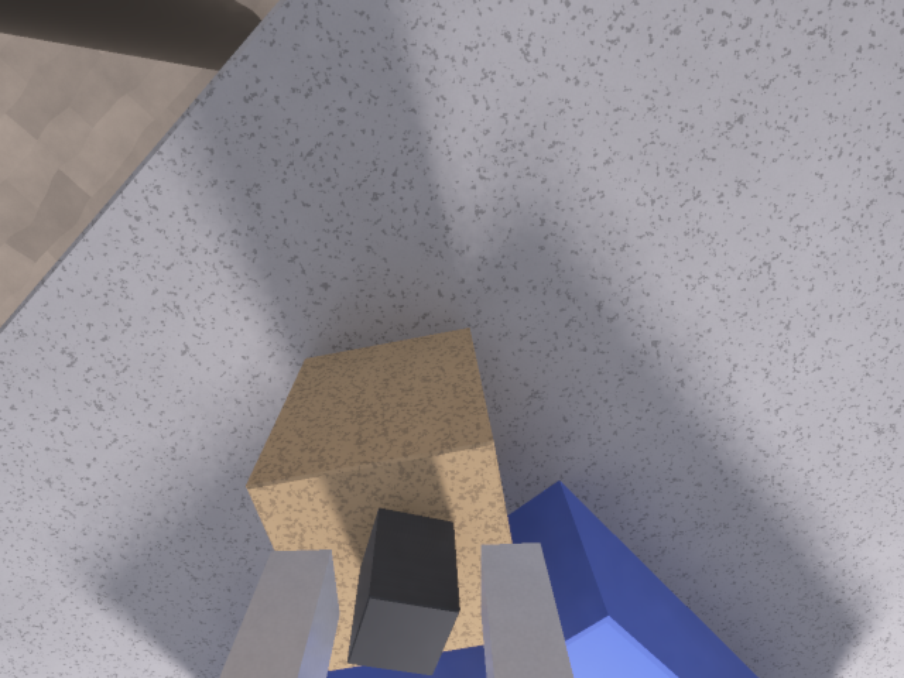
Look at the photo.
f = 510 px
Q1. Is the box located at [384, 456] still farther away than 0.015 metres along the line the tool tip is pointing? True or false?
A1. True

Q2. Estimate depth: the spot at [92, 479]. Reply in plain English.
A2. The distance between the lens and the spot at [92, 479] is 0.228 metres.

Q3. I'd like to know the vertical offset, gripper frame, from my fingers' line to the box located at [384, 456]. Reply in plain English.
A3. The TCP, moving up or down in the tool frame to center on the box located at [384, 456], needs to go 0.017 metres up.

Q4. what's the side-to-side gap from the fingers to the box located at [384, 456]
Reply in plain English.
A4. The sideways correction needed to align the end effector with the box located at [384, 456] is 0.007 metres left.

